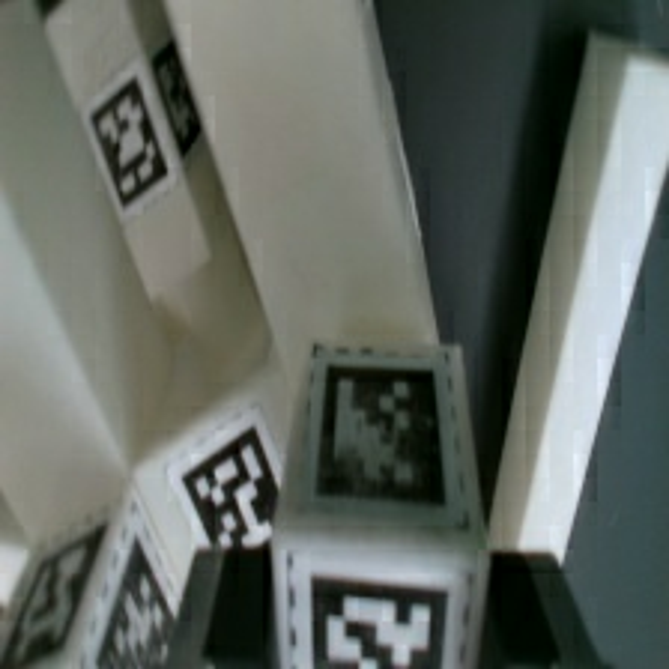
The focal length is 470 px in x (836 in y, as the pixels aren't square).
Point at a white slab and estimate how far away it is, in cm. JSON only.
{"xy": [616, 153], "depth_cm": 15.5}
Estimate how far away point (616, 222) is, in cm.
16.0
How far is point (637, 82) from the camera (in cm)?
14.7
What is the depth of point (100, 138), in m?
0.158
